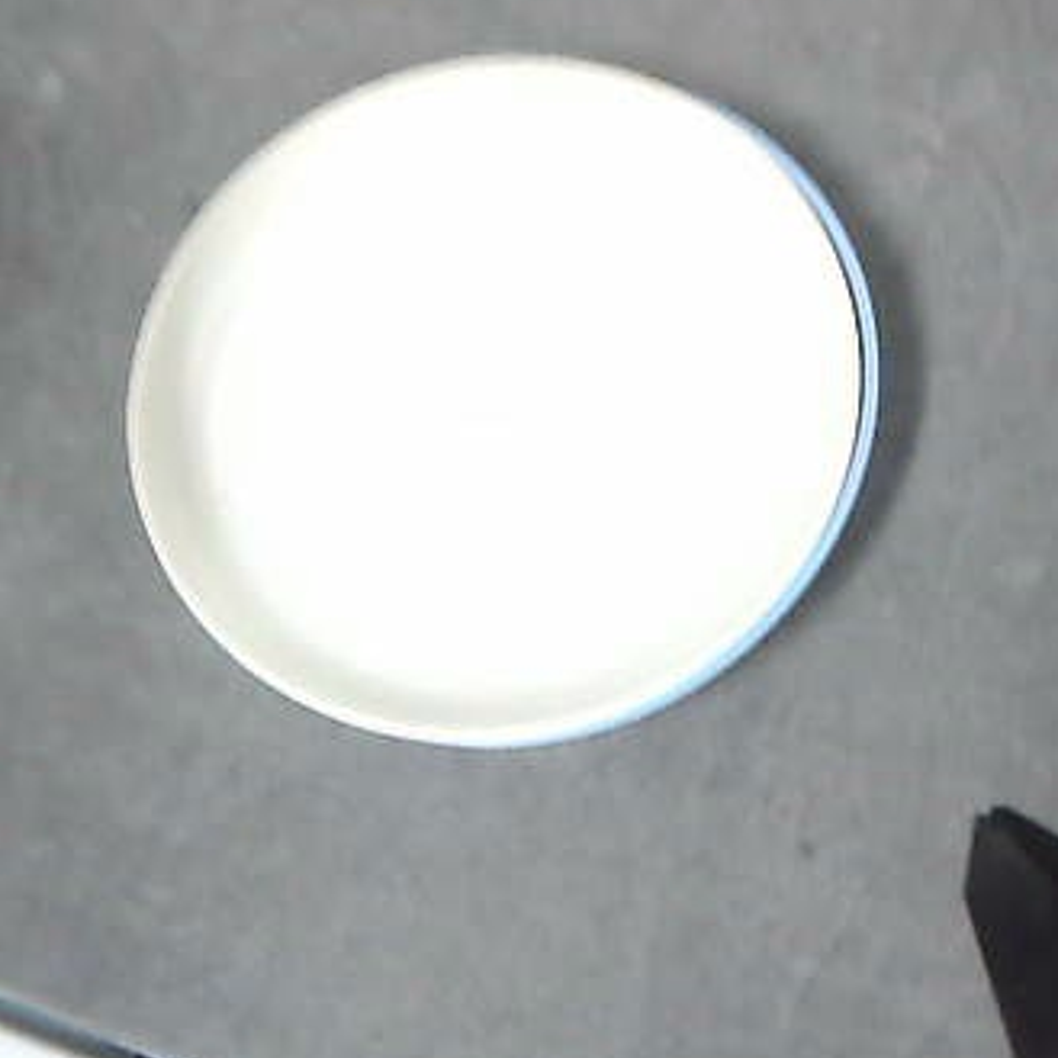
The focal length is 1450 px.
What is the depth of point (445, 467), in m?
0.426
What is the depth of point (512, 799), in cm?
39.6
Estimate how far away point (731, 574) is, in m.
0.383
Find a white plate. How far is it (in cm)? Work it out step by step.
Pixel: (506, 387)
Opposite edges: (130, 401), (873, 401)
Size in the image = 873 − 130 = 743 px
Actual size ≈ 21.6 cm
Distance = focal length × actual size / size in the image = 1450 × 21.6 / 743 = 42.2 cm
